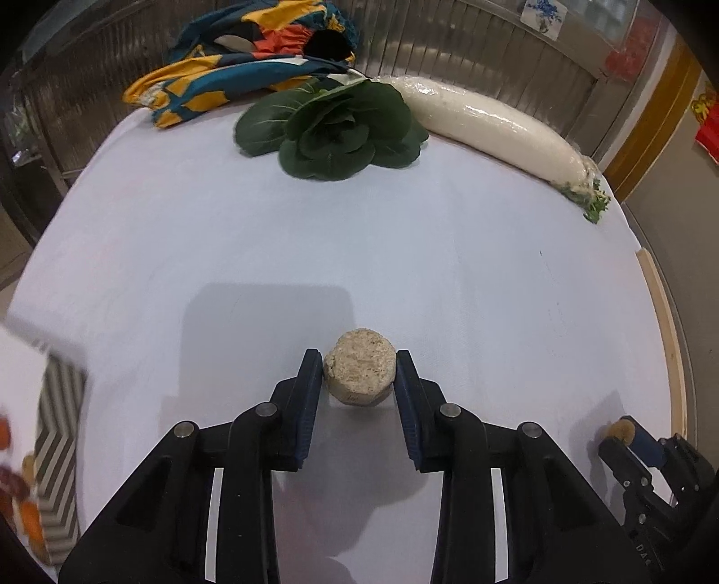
Pixel x=121, y=275 sits 138 millimeters from the camera.
Pixel x=213, y=354 has a depth from the camera of 127 millimeters.
The z-distance from the camera to pixel x=195, y=364 is 123 millimeters.
By my estimate, pixel x=416, y=431 is 74 millimeters from the camera.
Between pixel x=539, y=107 and pixel x=355, y=368, the lens is nearest to pixel x=355, y=368.
The Euclidean distance from pixel x=457, y=250 to pixel x=539, y=107 measures 471 millimeters.
The distance between the lens and pixel x=457, y=250 is 185 millimeters.
